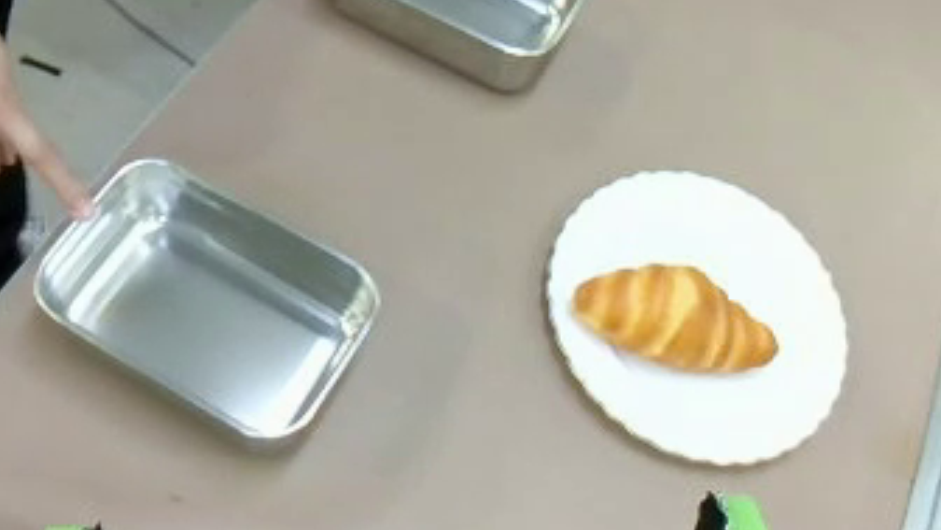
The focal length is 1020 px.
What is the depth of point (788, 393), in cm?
63.7
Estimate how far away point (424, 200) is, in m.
0.700
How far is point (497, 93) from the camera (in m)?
0.755
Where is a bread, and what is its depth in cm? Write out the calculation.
Location: (676, 318)
Edge pixels: (669, 368), (679, 264)
Apparent size = √((679 - 669)² + (368 - 264)²) = 104 px
True size ≈ 6.8 cm
Distance = focal length × true size / apparent size = 1020 × 6.8 / 104 = 66.7 cm
